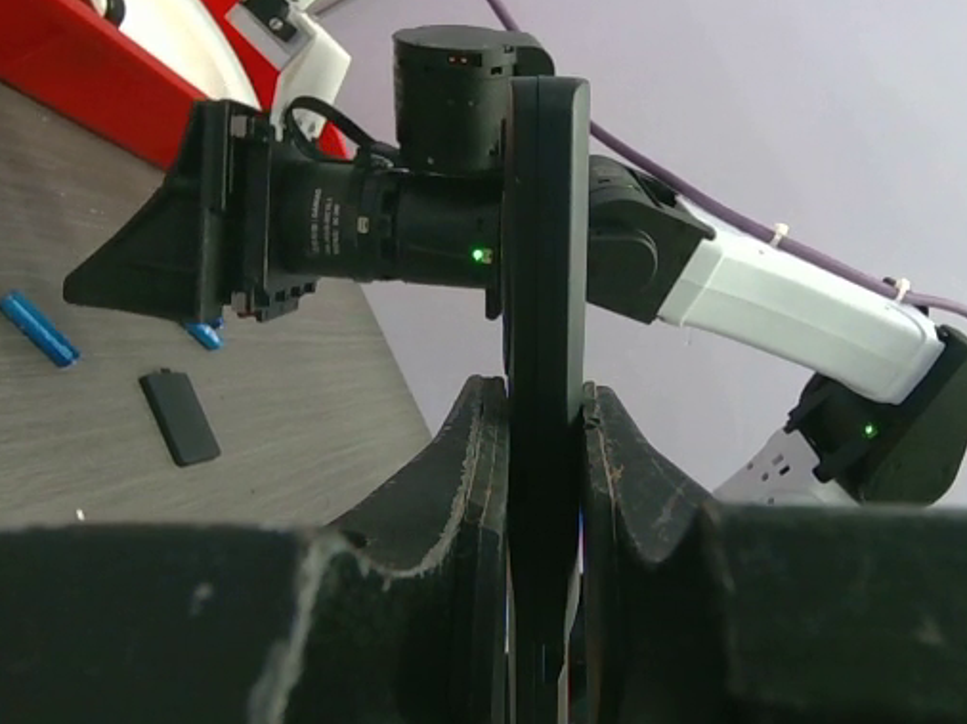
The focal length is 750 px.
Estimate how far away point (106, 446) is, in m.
0.372
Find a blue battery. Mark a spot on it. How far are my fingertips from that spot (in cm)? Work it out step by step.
Where the fingertips would meet: pixel (544, 396), depth ≈ 14.9 cm
Blue battery: pixel (14, 304), depth ≈ 35.4 cm
Ahead = object depth - fingertip depth = 35.4 - 14.9 = 20.5 cm
Right of the fingertips ≈ -25.8 cm
Down from the fingertips ≈ -1.8 cm
Distance = √(ahead² + right² + down²) = √(20.5² + (-25.8)² + (-1.8)²) = 33.0 cm
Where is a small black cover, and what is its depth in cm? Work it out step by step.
Pixel: (184, 425)
Edges: (160, 371), (200, 462)
Size in pixels = √((200 - 160)² + (462 - 371)²) = 99 px
Real size ≈ 5.8 cm
Distance = focal length · real size / size in pixels = 750 · 5.8 / 99 = 43.9 cm
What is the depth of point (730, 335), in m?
0.400
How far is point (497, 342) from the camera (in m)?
0.875
